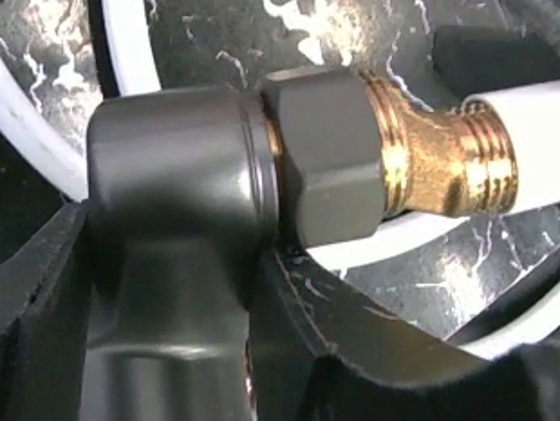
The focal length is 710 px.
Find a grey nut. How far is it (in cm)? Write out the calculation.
Location: (322, 109)
Edges: (313, 70), (343, 241)
Apparent size = sqrt((343 - 313)^2 + (241 - 70)^2) = 174 px
True size ≈ 2.7 cm
Distance from the camera = focal length * true size / apparent size = 710 * 2.7 / 174 = 11.0 cm
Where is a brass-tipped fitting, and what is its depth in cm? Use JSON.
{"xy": [450, 163], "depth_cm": 11.5}
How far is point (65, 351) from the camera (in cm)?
11.0
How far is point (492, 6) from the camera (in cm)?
31.0
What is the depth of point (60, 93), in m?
0.250
